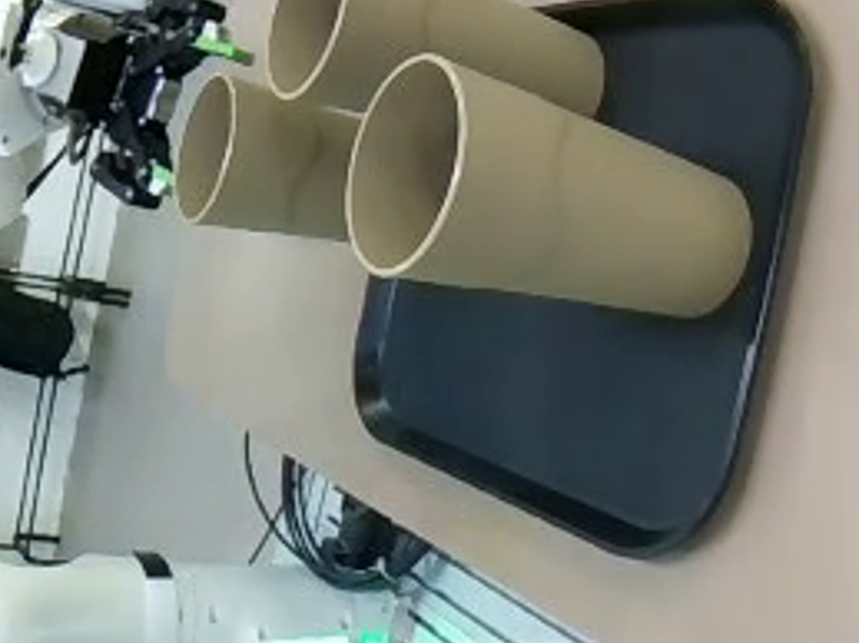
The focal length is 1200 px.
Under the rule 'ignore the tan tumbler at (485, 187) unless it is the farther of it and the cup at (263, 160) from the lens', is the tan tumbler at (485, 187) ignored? yes
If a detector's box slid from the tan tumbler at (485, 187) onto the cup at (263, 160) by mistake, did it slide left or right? left
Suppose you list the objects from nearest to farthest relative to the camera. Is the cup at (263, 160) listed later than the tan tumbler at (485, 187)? yes
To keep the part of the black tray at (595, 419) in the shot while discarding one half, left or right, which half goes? left
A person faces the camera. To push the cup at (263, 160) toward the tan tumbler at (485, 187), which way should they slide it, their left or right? left
